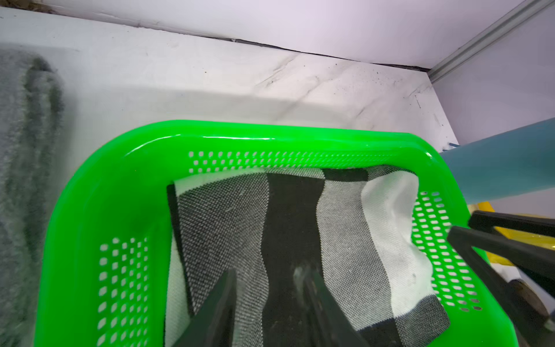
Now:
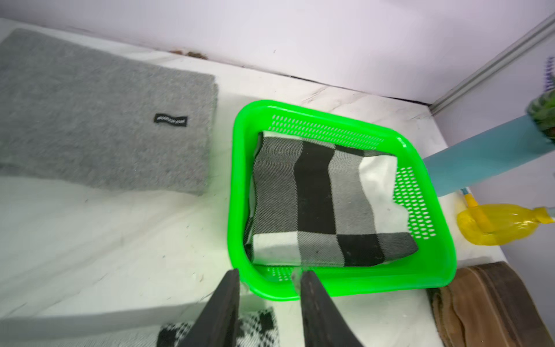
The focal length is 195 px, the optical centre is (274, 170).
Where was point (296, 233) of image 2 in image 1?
out of view
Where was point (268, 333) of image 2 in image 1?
out of view
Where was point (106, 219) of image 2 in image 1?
out of view
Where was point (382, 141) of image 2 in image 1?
[395, 155]
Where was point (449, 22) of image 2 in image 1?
out of view
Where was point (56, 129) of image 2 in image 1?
out of view
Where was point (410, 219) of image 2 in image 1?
[439, 279]
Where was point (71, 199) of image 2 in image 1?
out of view
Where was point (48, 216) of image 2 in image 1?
out of view
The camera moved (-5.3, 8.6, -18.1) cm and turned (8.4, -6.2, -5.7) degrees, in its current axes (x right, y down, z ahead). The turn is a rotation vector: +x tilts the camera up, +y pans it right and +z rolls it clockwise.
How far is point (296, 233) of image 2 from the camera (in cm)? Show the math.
In image 1: out of view, so can't triangulate
Depth ≈ 31.0 cm
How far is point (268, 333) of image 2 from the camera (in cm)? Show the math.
In image 1: out of view, so can't triangulate
Depth ≈ 23.6 cm
